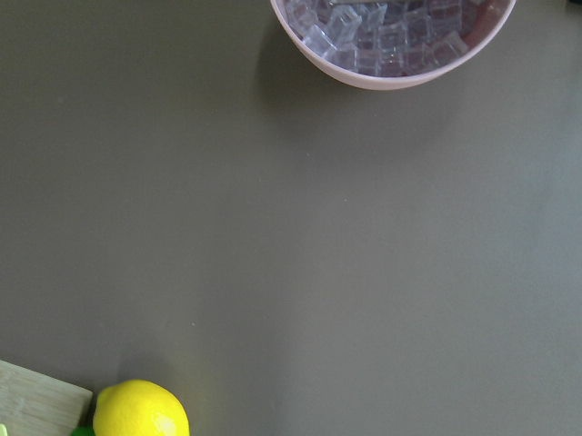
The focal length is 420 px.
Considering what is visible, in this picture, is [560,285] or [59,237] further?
[59,237]

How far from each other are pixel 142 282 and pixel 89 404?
0.132 metres

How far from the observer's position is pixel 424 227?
16.07 inches

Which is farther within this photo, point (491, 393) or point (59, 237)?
point (59, 237)

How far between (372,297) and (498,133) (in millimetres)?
201

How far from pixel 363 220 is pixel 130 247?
23.6 cm

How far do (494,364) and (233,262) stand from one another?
26.9 cm

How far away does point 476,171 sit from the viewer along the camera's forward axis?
1.336ft

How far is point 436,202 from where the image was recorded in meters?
0.408

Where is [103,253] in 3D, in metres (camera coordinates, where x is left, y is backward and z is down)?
(0.192, -0.428, 0.038)

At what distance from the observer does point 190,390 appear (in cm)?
41.6

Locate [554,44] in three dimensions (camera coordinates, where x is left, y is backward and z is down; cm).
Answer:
(-25.6, -40.8, -16.8)

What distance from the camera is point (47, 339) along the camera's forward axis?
42.8 centimetres

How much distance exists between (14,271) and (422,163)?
429 mm

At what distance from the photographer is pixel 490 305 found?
1.314 feet

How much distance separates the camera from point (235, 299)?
0.417 meters

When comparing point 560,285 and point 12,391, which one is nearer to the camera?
point 560,285

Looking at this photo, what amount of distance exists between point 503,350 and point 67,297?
432 mm

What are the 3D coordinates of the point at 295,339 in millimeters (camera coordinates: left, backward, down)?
(-3, -412, 120)

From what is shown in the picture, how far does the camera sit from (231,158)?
42.4 cm

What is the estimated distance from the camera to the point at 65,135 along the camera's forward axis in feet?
1.432
